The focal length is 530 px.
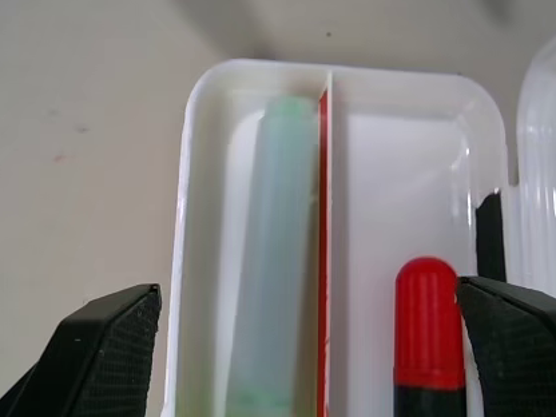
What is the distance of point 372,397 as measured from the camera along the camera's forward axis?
0.507 ft

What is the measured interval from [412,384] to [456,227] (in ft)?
0.178

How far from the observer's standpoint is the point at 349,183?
0.169 meters

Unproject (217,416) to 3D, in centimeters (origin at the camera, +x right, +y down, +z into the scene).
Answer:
(-1.8, 6.0, 14.9)

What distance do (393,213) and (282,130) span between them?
0.143 ft

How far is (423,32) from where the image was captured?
18.4cm

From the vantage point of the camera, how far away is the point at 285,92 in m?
0.172

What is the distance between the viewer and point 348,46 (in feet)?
0.593

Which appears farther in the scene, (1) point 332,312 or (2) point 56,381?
(1) point 332,312

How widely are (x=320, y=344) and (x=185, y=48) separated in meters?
0.102

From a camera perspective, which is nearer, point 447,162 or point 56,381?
point 56,381

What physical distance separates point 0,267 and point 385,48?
0.460ft

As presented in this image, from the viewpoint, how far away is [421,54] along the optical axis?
0.182 metres

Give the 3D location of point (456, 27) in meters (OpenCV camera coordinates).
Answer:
(0.061, -0.061, 0.185)

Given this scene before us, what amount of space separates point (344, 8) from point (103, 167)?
0.096 metres

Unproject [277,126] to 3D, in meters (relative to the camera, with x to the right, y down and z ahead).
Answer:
(0.000, -0.025, 0.162)

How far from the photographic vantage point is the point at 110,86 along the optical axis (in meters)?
0.167

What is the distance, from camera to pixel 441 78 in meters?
0.173

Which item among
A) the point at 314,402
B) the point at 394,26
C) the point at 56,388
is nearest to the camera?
the point at 56,388

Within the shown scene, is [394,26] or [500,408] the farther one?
[394,26]

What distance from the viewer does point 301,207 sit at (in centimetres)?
15.7

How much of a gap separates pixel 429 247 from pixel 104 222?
0.100 m

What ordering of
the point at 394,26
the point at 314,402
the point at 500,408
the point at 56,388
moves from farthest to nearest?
the point at 394,26
the point at 314,402
the point at 500,408
the point at 56,388
